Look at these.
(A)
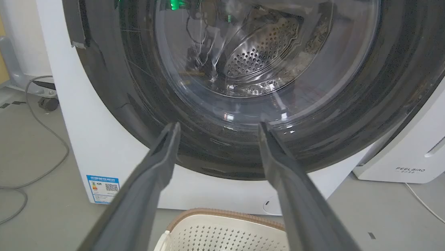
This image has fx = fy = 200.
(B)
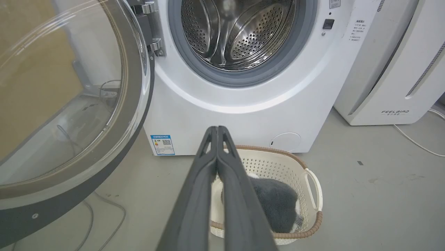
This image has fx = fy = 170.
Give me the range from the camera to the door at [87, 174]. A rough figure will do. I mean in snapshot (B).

23 centimetres

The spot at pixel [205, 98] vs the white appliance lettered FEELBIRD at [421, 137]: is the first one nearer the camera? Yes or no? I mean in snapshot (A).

Yes

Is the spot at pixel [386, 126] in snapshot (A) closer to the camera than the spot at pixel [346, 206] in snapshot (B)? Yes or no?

Yes

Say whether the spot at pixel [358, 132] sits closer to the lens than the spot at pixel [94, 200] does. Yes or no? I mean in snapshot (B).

No

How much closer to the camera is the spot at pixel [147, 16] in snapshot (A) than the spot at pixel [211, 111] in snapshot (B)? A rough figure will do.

28 centimetres

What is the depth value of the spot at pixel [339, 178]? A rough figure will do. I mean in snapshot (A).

47 centimetres

